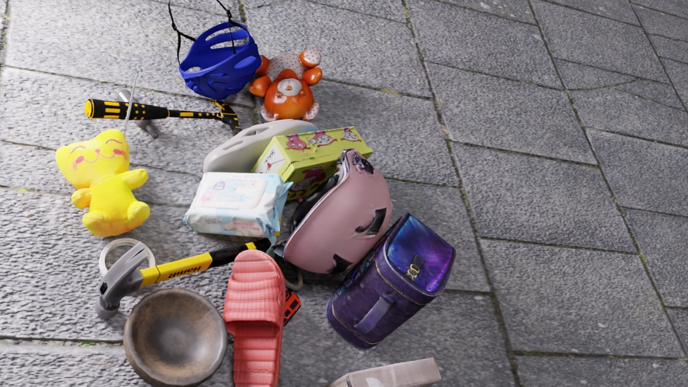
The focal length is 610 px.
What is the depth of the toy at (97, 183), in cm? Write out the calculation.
Edge pixels: (89, 139), (125, 233)
Physical size ≈ 17.3 cm
Apparent size = sqrt((125 - 89)^2 + (233 - 139)^2) = 101 px
Distance from the camera = focal length * physical size / apparent size = 610 * 17.3 / 101 = 104.5 cm
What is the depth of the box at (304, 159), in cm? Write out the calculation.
Edge pixels: (251, 172), (372, 149)
Physical size ≈ 24.0 cm
Apparent size = sqrt((372 - 251)^2 + (172 - 149)^2) = 123 px
Distance from the camera = focal length * physical size / apparent size = 610 * 24.0 / 123 = 119.0 cm
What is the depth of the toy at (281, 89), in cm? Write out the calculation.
Edge pixels: (250, 82), (318, 82)
Physical size ≈ 14.6 cm
Apparent size = 318 - 250 = 68 px
Distance from the camera = focal length * physical size / apparent size = 610 * 14.6 / 68 = 131.0 cm
